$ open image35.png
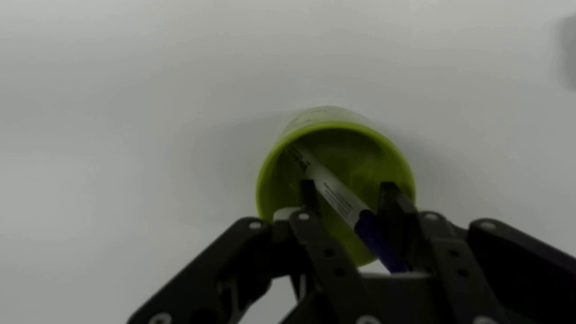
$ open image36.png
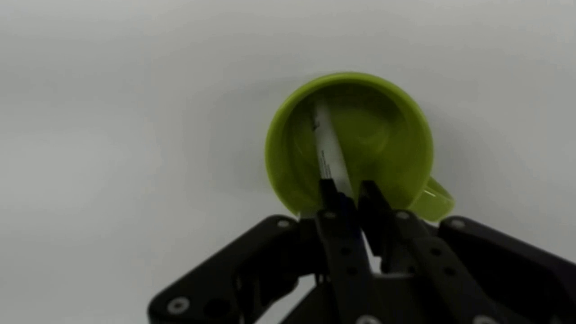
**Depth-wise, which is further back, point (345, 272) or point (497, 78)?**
point (497, 78)

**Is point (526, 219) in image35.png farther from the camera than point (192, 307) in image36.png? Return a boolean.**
true

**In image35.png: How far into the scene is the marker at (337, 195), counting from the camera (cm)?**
about 19.7 cm

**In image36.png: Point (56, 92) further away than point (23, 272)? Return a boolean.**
false

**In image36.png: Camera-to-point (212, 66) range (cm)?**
about 25.8 cm

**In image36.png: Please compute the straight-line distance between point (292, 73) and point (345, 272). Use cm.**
about 19.2 cm

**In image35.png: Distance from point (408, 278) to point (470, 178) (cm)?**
about 20.4 cm

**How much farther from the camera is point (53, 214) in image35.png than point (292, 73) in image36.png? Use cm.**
4.9 cm

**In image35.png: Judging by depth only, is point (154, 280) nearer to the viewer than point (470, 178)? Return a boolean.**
false

